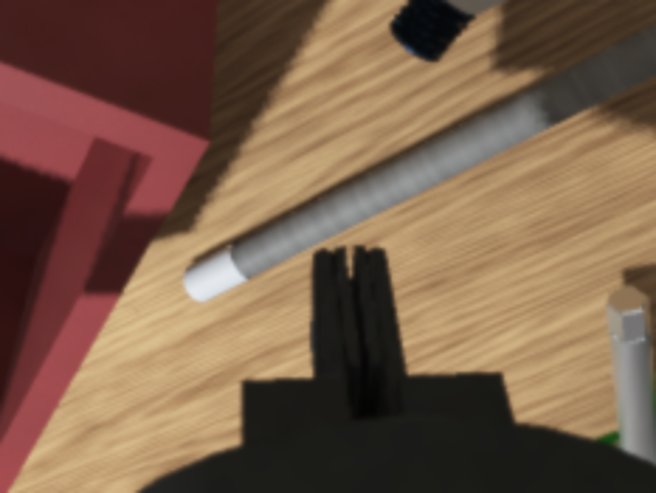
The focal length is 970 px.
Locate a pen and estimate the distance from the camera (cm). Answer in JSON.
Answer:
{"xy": [516, 119], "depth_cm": 19.5}

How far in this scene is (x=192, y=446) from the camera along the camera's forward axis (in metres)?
0.28

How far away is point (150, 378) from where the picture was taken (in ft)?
0.84

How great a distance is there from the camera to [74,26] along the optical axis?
0.431 feet

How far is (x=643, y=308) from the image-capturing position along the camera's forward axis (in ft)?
0.75

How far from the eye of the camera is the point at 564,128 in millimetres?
208

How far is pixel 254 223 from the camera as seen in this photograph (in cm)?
22.1

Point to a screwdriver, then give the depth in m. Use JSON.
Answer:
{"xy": [634, 376], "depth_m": 0.244}

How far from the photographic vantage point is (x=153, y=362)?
0.829ft

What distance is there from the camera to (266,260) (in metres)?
0.22
